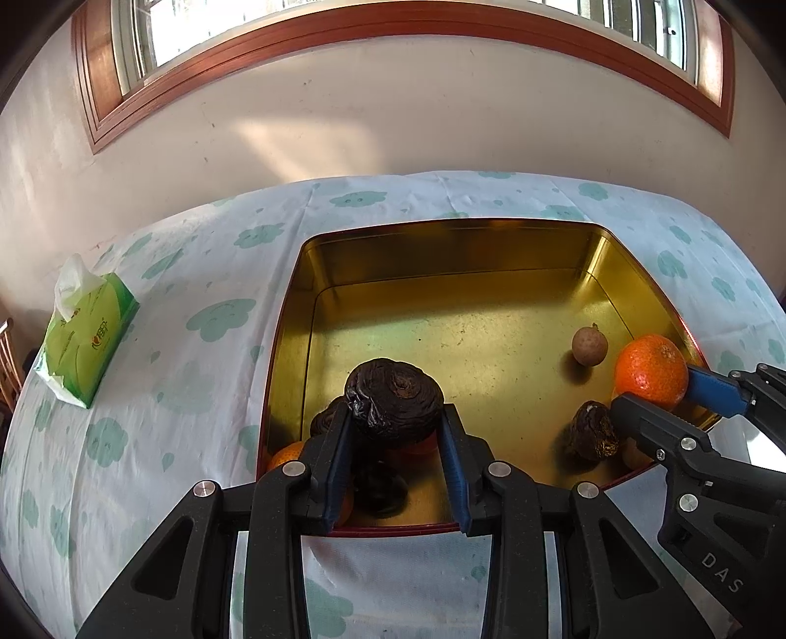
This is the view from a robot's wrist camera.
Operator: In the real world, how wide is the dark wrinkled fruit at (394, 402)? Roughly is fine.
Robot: about 35 millimeters
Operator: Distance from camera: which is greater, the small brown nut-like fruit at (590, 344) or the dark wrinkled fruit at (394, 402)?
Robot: the small brown nut-like fruit
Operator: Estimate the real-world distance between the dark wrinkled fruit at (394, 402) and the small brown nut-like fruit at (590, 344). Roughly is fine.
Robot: about 133 millimeters
